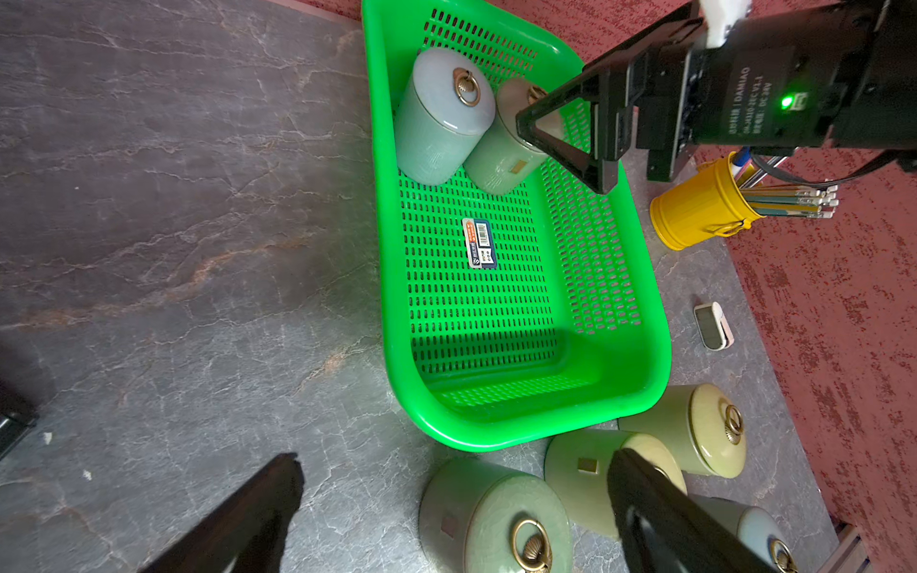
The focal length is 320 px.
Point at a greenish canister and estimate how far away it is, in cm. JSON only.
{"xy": [495, 526], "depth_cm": 18.9}
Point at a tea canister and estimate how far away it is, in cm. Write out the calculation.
Position in the image: (444, 118)
Edge pixels: (400, 104), (483, 133)
Size in the image = √((483 - 400)² + (133 - 104)²) = 88 px
Real size ≈ 7.7 cm
Depth = focal length × real size / size in the image = 320 × 7.7 / 88 = 28.0 cm
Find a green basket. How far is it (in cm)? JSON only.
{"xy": [530, 351], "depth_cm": 34.2}
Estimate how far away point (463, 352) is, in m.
0.308
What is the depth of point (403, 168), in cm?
32.8
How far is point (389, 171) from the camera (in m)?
0.215
